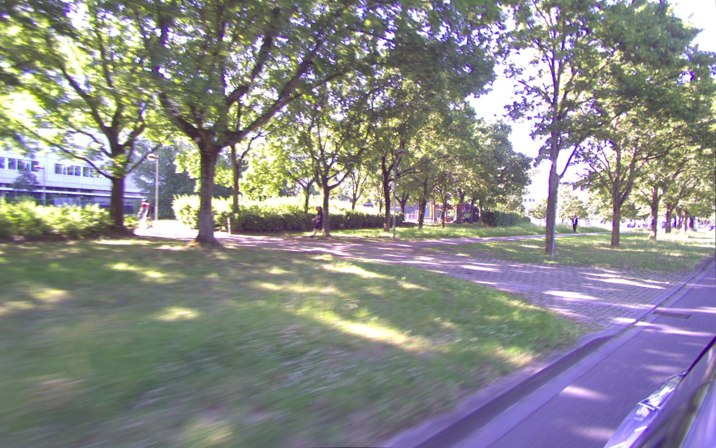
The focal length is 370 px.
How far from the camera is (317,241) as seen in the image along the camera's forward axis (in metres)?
16.5

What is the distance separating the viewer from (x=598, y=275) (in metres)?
9.89

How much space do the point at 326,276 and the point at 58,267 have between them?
5358 millimetres

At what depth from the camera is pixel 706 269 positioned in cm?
1189

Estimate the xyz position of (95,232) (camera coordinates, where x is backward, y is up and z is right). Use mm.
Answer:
(-14860, -489, -10345)

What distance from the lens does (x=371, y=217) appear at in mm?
36526

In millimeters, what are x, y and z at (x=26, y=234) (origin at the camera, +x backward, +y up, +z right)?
(-13352, -514, -11794)

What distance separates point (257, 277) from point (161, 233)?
46.4 feet

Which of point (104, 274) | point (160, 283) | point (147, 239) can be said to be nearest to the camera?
point (160, 283)

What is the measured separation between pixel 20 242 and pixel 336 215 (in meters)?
20.4

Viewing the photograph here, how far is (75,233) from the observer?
14.1 metres

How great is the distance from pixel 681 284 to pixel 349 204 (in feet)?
95.0

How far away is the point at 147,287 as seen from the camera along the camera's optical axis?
19.7 feet

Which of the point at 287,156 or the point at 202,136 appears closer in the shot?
the point at 202,136

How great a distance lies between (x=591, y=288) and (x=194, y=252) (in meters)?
9.90

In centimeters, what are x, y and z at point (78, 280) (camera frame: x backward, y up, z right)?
(-627, -98, -466)

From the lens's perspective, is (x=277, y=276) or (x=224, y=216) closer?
(x=277, y=276)

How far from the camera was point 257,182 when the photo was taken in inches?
1087

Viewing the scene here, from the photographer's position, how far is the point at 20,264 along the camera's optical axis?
7735 mm

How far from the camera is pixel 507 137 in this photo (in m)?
38.9

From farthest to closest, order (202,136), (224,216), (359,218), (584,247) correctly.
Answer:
(359,218) > (224,216) > (584,247) > (202,136)

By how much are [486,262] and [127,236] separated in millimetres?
14320

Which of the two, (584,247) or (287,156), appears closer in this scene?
(584,247)
